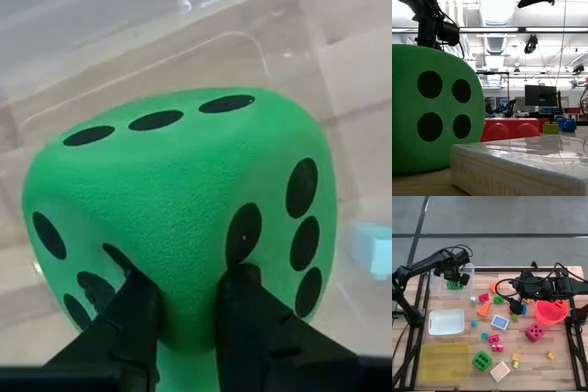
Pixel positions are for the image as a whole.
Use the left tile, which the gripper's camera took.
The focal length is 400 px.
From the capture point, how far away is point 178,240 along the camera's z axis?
0.292 feet

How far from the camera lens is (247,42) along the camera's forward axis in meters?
0.23

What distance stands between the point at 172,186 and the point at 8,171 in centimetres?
18.8

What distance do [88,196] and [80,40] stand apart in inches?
6.52

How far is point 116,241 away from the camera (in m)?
0.09

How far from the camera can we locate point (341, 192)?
248mm

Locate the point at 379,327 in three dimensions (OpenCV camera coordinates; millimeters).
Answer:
(113, 83, 265)

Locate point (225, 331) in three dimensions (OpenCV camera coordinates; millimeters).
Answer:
(6, 27, 79)

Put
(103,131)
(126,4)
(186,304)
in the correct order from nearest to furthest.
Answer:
(186,304), (103,131), (126,4)

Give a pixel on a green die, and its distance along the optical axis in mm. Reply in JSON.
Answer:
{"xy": [181, 219], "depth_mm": 90}

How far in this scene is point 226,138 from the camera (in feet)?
0.33

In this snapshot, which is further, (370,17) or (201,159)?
(370,17)

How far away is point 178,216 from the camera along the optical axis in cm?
9.0

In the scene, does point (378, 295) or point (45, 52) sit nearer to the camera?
point (45, 52)

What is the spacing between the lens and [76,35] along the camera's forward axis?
0.23 metres

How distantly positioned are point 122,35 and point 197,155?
0.16 m

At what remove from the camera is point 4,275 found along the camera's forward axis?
255mm

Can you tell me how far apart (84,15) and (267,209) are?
180mm
